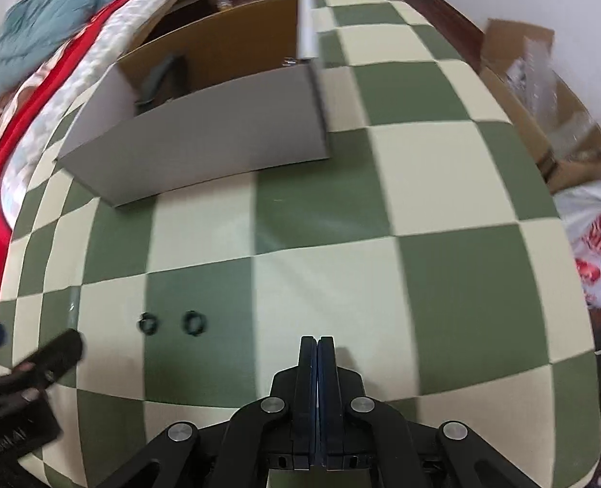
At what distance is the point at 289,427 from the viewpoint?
0.069m

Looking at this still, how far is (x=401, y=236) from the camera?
150mm

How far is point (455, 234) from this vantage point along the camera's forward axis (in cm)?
14.4

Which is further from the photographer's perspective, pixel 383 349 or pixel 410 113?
pixel 410 113

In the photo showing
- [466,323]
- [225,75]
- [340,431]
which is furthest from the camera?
[225,75]

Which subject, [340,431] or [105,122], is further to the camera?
[105,122]

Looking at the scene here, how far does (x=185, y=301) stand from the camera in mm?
163

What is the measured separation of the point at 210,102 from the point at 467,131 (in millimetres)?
161

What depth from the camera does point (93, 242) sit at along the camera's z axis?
0.205 m

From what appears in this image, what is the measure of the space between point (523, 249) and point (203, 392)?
19.4cm

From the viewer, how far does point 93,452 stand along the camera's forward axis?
0.134 meters

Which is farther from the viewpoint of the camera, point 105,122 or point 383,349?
point 105,122

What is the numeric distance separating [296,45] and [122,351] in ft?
0.873

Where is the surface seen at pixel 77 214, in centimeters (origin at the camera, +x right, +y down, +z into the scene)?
(-21.6, -3.4, 22.8)

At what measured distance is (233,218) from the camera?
178 millimetres

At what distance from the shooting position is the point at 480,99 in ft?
0.586

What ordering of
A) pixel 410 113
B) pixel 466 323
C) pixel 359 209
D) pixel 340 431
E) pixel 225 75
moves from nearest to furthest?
pixel 340 431 → pixel 466 323 → pixel 359 209 → pixel 410 113 → pixel 225 75

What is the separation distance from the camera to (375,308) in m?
0.139

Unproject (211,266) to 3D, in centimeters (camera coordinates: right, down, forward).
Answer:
(-5.2, 1.2, 16.8)

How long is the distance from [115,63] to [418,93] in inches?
10.42

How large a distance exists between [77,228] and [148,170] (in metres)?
0.119

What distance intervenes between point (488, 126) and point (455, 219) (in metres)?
0.088

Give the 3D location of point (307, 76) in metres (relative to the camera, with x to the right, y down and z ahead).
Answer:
(0.002, -0.079, 0.123)
